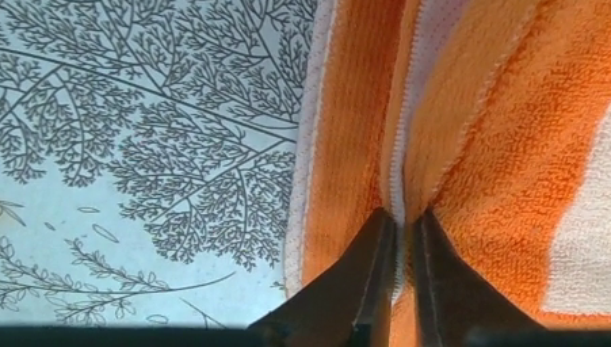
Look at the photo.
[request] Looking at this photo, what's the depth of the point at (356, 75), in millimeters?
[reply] It's roughly 140 mm from the lens.
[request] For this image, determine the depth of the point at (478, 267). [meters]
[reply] It's 0.157 m away.
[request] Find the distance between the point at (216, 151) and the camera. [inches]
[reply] Depth: 7.0 in.
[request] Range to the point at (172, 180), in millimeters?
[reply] Looks like 184 mm.
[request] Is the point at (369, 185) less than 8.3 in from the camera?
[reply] Yep.
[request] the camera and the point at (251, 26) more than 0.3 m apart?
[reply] Nope.
